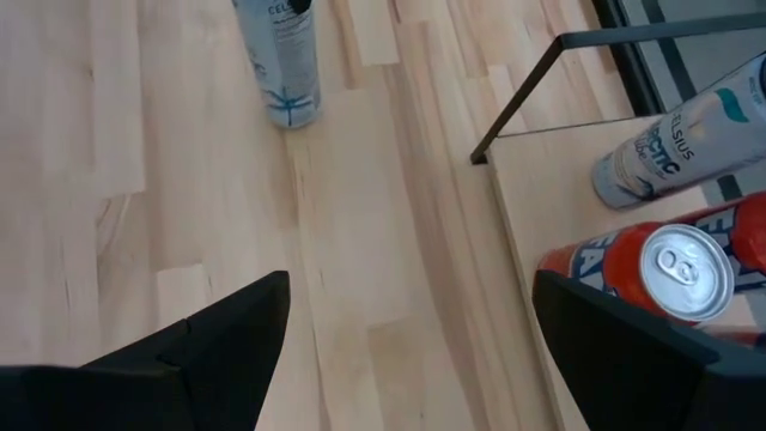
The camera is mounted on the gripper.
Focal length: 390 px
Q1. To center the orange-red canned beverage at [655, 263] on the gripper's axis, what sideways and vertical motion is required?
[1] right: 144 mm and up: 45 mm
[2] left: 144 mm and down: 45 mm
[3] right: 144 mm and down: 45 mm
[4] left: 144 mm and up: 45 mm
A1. [3]

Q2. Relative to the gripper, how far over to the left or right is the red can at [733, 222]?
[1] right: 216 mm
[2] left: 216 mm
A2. [1]

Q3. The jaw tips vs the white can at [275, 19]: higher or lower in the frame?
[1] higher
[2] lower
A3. [2]

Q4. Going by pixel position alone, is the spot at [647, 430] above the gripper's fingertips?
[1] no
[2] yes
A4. [1]

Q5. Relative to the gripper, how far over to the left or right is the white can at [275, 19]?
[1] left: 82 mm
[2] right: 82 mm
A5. [1]

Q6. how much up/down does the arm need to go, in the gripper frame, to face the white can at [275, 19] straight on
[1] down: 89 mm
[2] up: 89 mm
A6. [2]

